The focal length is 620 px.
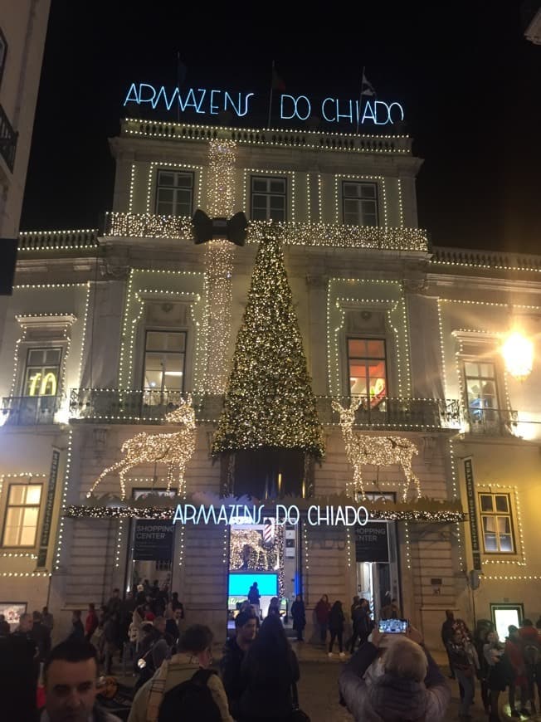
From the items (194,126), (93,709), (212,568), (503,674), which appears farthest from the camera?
(194,126)

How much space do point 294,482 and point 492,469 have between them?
743cm

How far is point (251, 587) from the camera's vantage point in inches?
704

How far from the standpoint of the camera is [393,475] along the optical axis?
20281 millimetres

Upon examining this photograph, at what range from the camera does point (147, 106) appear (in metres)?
24.2

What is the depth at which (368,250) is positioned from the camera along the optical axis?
73.6ft

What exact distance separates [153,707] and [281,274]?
52.9 feet

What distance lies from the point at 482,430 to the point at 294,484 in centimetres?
746

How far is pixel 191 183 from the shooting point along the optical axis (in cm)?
2333

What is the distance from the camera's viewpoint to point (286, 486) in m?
18.0

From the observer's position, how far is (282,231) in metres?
22.6

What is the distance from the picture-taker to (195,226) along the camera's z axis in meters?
21.6

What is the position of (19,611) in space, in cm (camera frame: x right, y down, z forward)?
(-749, 746, 1838)

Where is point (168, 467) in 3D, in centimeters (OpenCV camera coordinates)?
(-322, 337, 1948)

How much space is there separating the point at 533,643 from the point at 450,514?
8277mm

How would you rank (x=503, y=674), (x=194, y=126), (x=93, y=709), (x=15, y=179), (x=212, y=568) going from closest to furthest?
(x=93, y=709) < (x=503, y=674) < (x=15, y=179) < (x=212, y=568) < (x=194, y=126)

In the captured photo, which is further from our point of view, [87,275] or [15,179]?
[87,275]

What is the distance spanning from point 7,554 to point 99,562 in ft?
9.71

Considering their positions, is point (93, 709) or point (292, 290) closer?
point (93, 709)

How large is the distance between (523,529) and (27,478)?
53.6 ft

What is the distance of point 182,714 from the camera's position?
12.2 ft

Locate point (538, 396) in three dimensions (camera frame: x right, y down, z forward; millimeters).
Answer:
(9610, 1263, 22047)

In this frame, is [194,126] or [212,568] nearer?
[212,568]
